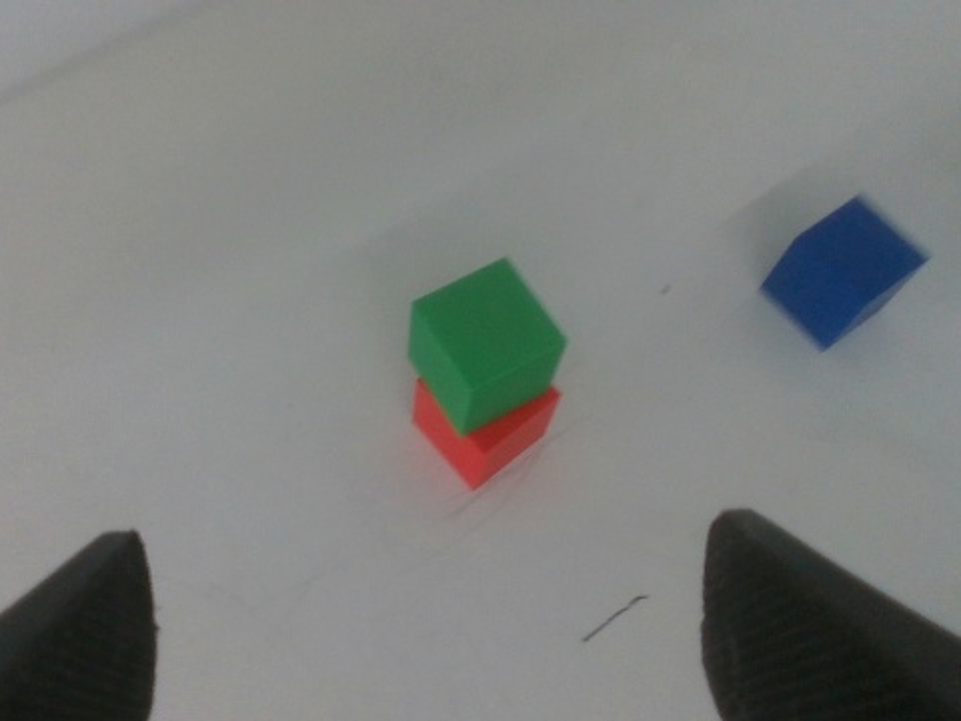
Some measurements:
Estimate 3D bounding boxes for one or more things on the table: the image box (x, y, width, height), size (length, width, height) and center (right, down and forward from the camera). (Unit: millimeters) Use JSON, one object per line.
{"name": "blue cube", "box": [763, 196, 164, 154], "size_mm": [53, 42, 68], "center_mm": [187, -39, 498]}

